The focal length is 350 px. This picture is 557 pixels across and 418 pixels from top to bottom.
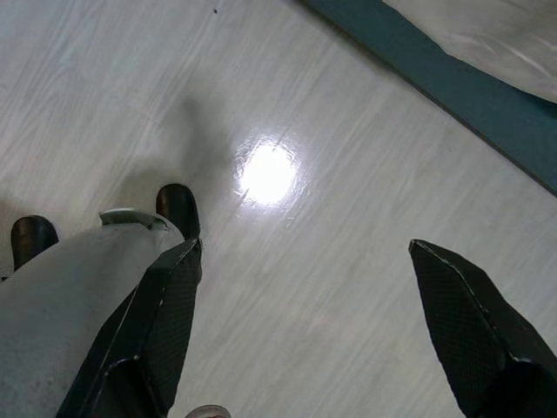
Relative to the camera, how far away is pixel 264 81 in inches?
23.21

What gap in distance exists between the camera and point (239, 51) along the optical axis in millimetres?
579

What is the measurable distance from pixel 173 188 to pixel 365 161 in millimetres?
333

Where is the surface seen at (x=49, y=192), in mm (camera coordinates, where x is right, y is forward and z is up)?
(-379, 577, 19)

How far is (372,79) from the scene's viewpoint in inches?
23.74

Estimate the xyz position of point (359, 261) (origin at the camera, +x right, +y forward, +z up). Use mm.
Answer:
(146, 644, -104)

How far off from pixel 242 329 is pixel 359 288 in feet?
0.74

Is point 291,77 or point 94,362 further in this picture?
point 291,77

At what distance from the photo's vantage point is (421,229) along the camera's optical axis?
0.65 meters

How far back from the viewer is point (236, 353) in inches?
25.38

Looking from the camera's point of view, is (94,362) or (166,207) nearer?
(94,362)

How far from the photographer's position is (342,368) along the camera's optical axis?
66.7 cm

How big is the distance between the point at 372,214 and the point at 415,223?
8.2cm

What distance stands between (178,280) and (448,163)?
2.109ft

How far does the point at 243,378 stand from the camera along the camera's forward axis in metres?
0.65

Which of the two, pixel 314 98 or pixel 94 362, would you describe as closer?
pixel 94 362

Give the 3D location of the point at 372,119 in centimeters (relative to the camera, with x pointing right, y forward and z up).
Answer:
(16.1, 61.3, 14.7)

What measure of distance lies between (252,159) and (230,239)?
0.476 ft

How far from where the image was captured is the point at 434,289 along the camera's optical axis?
0.10m

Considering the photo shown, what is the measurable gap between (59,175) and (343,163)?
1.557 feet

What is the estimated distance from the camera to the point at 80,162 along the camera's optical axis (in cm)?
57.6
